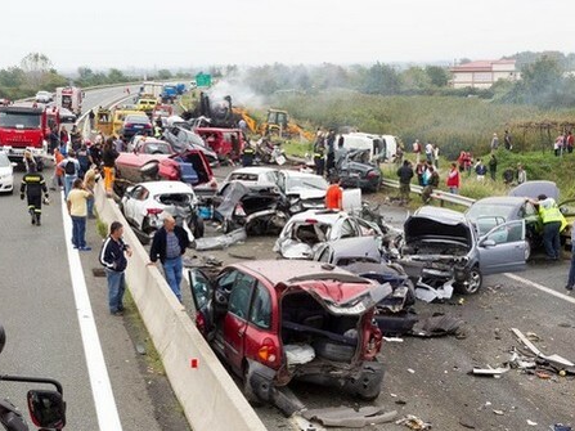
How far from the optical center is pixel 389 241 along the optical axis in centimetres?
1836

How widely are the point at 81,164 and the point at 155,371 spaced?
1724 centimetres

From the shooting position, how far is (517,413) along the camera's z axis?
10.9 meters

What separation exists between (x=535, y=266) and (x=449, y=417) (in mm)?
10309

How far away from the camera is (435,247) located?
1800cm

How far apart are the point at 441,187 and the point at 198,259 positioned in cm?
1470

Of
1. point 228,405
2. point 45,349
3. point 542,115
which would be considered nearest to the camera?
point 228,405

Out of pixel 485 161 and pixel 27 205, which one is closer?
pixel 27 205

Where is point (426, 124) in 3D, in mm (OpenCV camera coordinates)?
(11026, -7254, 70716)

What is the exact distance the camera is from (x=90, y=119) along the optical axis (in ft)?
185

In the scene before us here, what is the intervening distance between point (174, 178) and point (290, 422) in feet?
54.3

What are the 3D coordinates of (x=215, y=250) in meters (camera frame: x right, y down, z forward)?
(-1.70, 0.82, 20.91)

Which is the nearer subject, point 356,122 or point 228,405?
point 228,405

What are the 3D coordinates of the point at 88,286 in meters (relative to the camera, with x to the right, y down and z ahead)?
(-3.52, 1.25, 15.55)

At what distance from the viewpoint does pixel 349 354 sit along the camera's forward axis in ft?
34.7

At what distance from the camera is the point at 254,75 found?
74.3 metres

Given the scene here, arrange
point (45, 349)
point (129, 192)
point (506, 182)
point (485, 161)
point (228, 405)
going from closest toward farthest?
point (228, 405), point (45, 349), point (129, 192), point (506, 182), point (485, 161)

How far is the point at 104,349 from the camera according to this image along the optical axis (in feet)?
38.7

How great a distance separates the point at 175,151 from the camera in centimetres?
3180

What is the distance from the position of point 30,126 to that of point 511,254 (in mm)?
20439

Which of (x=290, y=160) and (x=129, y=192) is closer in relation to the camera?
(x=129, y=192)

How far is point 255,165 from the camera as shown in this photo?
39.6m

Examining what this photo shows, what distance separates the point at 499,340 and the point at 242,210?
9.86 meters
